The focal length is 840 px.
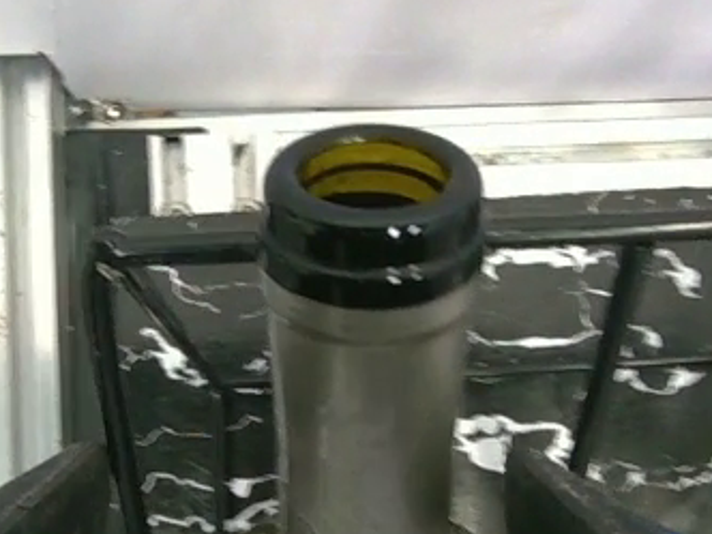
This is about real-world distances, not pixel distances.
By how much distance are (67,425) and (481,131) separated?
8.57 inches

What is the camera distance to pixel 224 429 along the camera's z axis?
0.319 m

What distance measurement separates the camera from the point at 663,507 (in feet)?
1.084

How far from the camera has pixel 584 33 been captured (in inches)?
13.62

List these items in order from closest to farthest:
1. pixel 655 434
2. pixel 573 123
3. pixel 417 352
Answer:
pixel 417 352
pixel 655 434
pixel 573 123

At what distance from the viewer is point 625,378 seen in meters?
0.341

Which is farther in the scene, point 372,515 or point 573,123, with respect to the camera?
point 573,123

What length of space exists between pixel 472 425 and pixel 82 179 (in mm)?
191

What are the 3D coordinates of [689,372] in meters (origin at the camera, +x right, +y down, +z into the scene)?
(0.135, 0.043, 0.344)

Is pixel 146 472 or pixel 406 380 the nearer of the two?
pixel 406 380

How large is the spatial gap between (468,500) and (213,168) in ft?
0.572

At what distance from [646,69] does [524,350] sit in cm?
13.6

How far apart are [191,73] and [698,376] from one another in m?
0.243

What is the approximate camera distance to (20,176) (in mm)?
340

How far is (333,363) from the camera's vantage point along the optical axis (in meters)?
0.103

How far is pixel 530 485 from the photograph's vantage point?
0.432ft

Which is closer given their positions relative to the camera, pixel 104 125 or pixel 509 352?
pixel 509 352

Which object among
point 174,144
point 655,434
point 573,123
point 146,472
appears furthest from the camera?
point 573,123

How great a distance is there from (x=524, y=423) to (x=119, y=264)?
24.0cm

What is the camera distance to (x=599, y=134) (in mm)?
391

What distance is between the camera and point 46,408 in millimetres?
320

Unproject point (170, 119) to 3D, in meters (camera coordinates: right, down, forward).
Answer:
(-0.081, -0.064, 0.373)

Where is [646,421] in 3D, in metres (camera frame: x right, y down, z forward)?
(0.117, 0.062, 0.338)
